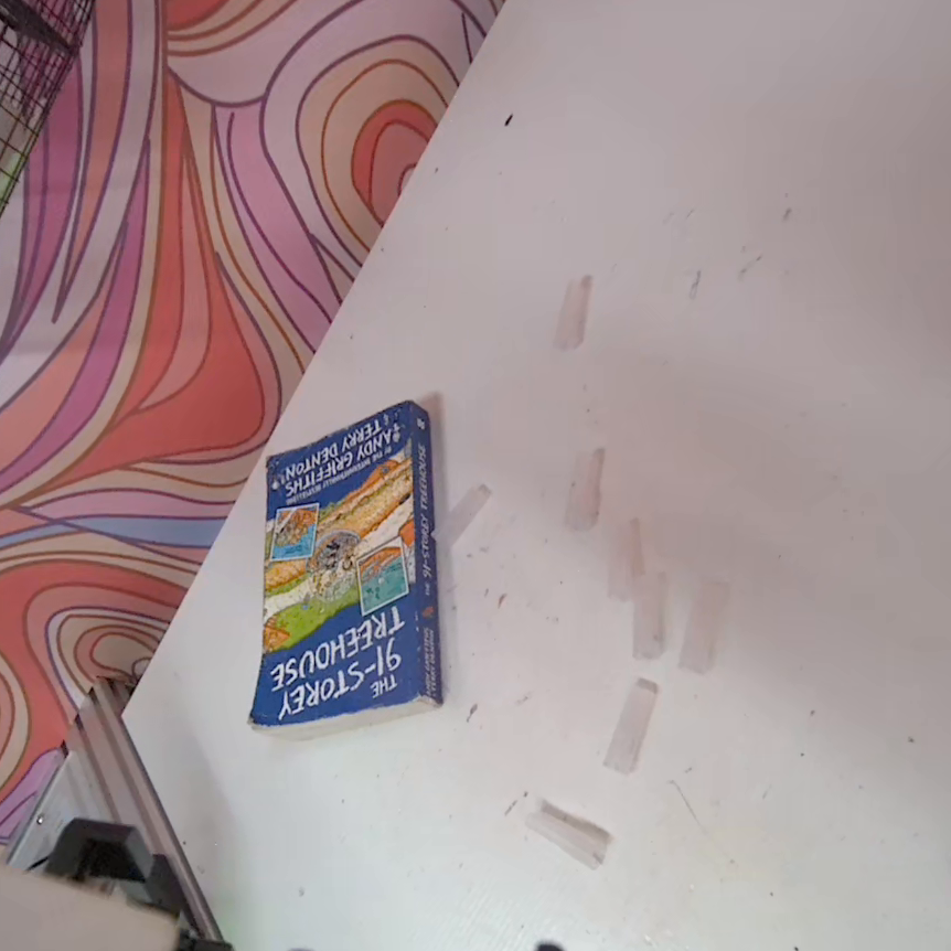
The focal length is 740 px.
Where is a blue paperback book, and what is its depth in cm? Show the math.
Pixel: (348, 492)
Edges: (337, 433), (347, 726)
Span in the image = √((347 − 337)² + (726 − 433)²) = 293 px
Actual span ≈ 20.0 cm
Depth = focal length × actual span / span in the image = 740 × 20.0 / 293 = 50.5 cm
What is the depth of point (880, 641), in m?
0.31
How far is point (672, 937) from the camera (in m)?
0.33
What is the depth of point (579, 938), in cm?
35.9
